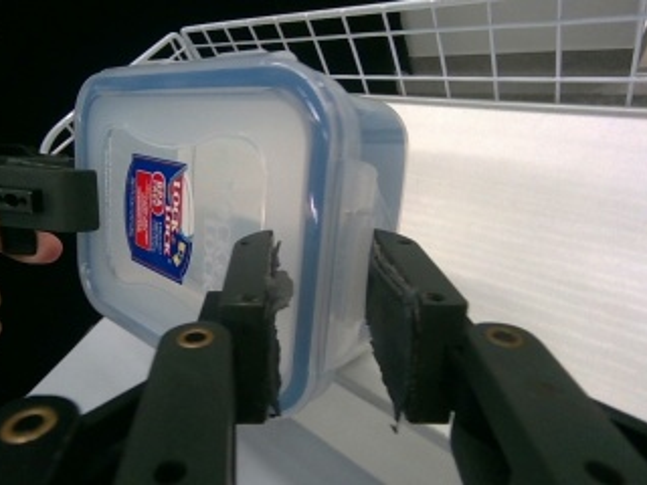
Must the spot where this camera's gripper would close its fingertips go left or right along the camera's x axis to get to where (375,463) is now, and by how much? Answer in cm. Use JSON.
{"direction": "right", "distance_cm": 3.6}

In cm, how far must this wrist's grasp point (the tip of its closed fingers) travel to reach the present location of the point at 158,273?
8.9

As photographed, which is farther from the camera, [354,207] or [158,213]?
[158,213]

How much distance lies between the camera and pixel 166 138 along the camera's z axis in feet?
0.49

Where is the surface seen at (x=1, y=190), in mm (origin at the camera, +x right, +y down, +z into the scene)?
(-117, -19, 149)

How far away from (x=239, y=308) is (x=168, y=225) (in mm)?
104

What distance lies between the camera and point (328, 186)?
92 mm

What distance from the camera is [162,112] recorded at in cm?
14.9

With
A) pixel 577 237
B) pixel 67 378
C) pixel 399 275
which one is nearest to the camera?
pixel 399 275

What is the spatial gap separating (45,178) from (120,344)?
380 millimetres

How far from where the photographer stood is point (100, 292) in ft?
0.65

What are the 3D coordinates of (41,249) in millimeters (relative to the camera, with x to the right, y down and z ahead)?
(-145, 4, 213)

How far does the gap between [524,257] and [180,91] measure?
12.83 inches

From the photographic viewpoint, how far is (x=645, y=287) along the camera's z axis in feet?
1.08

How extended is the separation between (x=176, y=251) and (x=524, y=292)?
0.29 meters

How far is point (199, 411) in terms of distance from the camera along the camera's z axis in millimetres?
51

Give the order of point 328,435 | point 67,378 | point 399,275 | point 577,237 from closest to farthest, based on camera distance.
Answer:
point 399,275 < point 328,435 < point 577,237 < point 67,378

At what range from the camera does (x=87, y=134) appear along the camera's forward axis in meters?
0.18

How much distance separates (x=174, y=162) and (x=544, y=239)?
329 millimetres

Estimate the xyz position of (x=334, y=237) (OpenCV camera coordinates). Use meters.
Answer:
(0.002, -0.001, 0.095)

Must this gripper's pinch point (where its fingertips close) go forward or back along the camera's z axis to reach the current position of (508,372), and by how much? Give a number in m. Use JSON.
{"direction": "back", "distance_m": 0.049}

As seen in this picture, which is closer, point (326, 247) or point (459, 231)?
point (326, 247)

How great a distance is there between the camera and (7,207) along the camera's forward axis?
150mm

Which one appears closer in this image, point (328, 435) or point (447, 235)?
point (328, 435)

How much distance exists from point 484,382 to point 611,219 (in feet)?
1.22

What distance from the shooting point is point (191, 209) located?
0.14 meters

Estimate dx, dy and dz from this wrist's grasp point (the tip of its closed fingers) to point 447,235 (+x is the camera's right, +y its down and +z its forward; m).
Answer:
(0.114, -0.013, 0.303)
